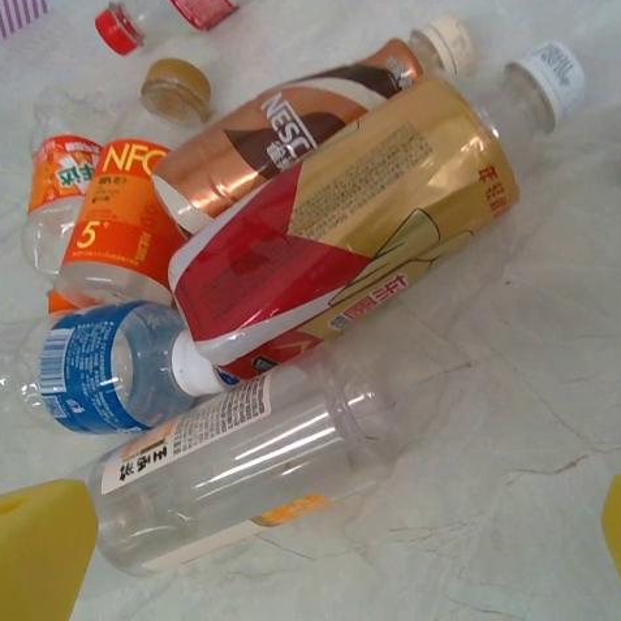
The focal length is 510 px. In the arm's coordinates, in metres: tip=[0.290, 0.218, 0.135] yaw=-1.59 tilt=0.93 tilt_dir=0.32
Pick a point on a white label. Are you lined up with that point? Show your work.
White label: at (245, 405)
Where the gripper would land, going straight down: (478, 513)
Gap right in the picture ≈ -0.073 m
Gap up in the picture ≈ 0.039 m
Picture right, in the arm's axes = (cos(yaw), sin(yaw)) = (cos(-1.59), sin(-1.59)) = (-0.019, -1.000)
Picture up, in the arm's axes = (-sin(yaw), cos(yaw)) = (1.000, -0.019)
Move = gap right × picture right + gap up × picture up = -0.073 × (-0.019, -1.000) + 0.039 × (1.000, -0.019) = (0.040, 0.072) m
Target = tip + move = (0.290, 0.218) + (0.040, 0.072) = (0.330, 0.290) m
Distance to move = √(0.040² + 0.072²) = 0.082 m
Lined up (within 0.02 m)? 0.082 ≥ 0.02, so no
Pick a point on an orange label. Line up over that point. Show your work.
Orange label: at (126, 229)
Where the gripper would land, going straight down: (478, 513)
Gap right in the picture ≈ -0.148 m
Gap up in the picture ≈ 0.133 m
Picture right, in the arm's axes = (cos(yaw), sin(yaw)) = (cos(-1.59), sin(-1.59)) = (-0.019, -1.000)
Picture up, in the arm's axes = (-sin(yaw), cos(yaw)) = (1.000, -0.019)
Move = gap right × picture right + gap up × picture up = -0.148 × (-0.019, -1.000) + 0.133 × (1.000, -0.019) = (0.136, 0.145) m
Target = tip + move = (0.290, 0.218) + (0.136, 0.145) = (0.426, 0.363) m
Distance to move = √(0.136² + 0.145²) = 0.199 m
Already lined up (within 0.02 m)? 0.199 ≥ 0.02, so no
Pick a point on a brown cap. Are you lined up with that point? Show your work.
Brown cap: at (172, 80)
Where the gripper would land, going straight down: (478, 513)
Gap right in the picture ≈ -0.147 m
Gap up in the picture ≈ 0.246 m
Picture right, in the arm's axes = (cos(yaw), sin(yaw)) = (cos(-1.59), sin(-1.59)) = (-0.019, -1.000)
Picture up, in the arm's axes = (-sin(yaw), cos(yaw)) = (1.000, -0.019)
Move = gap right × picture right + gap up × picture up = -0.147 × (-0.019, -1.000) + 0.246 × (1.000, -0.019) = (0.249, 0.142) m
Target = tip + move = (0.290, 0.218) + (0.249, 0.142) = (0.539, 0.360) m
Distance to move = √(0.249² + 0.142²) = 0.287 m
Lined up (within 0.02 m)? 0.287 ≥ 0.02, so no
